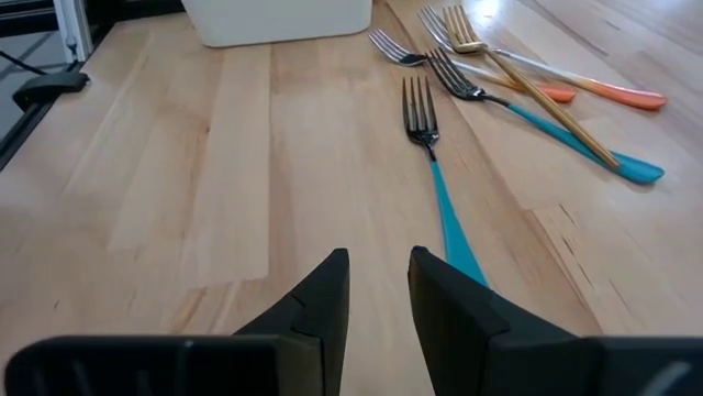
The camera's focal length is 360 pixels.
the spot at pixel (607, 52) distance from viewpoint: 0.298m
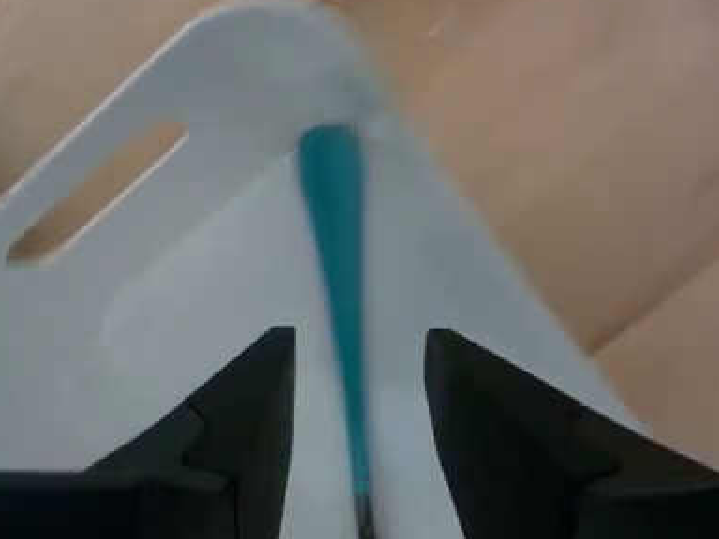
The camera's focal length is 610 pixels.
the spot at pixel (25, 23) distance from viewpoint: 0.209m
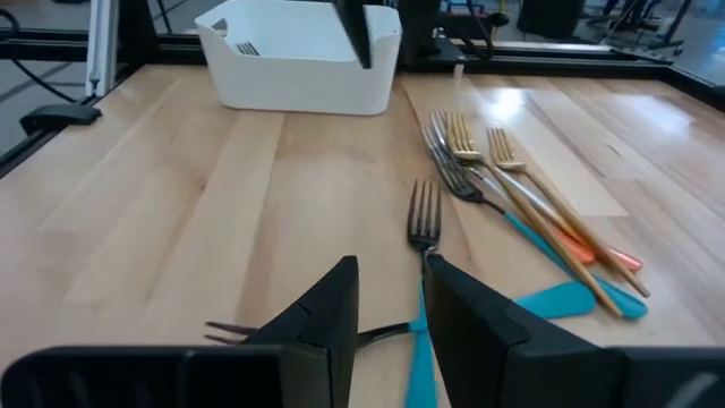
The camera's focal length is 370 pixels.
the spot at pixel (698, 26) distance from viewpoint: 3.654m
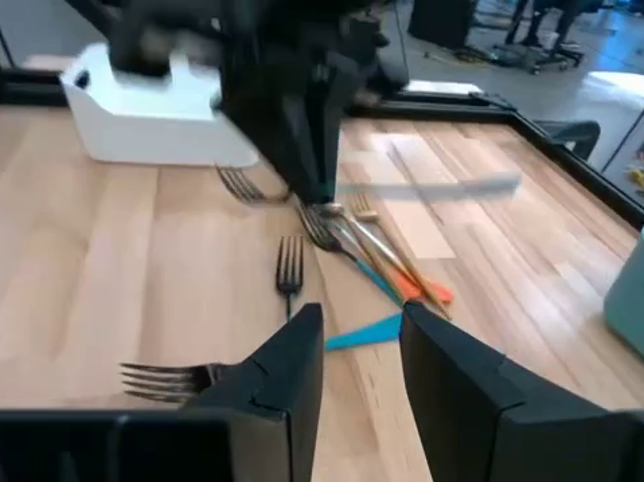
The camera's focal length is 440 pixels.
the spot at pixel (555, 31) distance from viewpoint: 4.044m
